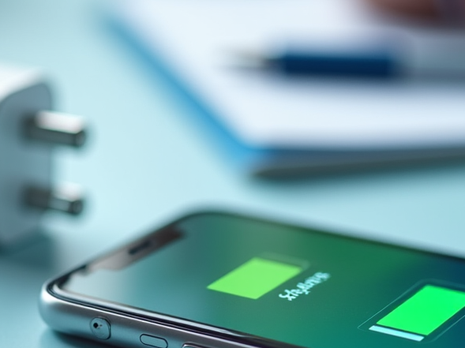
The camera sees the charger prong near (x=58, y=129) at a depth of 14.2 inches.
